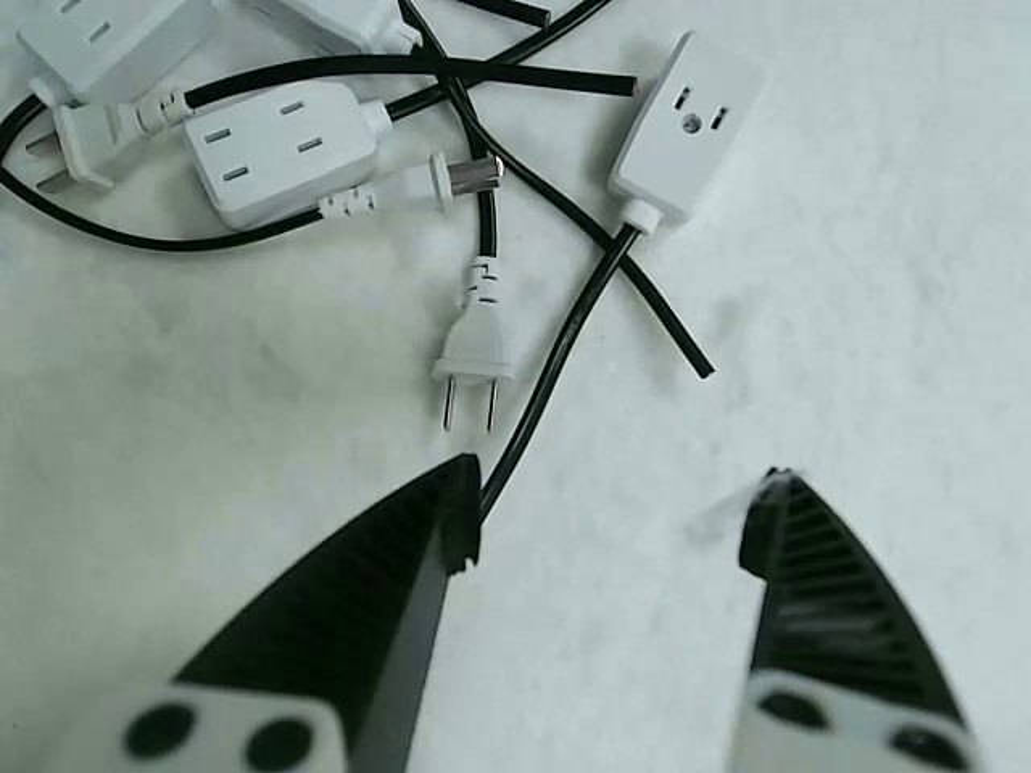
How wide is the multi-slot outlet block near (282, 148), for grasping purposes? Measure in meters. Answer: About 0.033 m across.
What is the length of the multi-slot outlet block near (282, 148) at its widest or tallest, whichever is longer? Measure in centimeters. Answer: It comes to about 5.4 cm.
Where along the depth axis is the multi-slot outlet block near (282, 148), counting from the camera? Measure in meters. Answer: Approximately 0.201 m.
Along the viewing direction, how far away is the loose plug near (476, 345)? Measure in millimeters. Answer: 214 mm or so.
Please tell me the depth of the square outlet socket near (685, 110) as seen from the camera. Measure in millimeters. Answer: The square outlet socket near (685, 110) sits about 207 mm away.
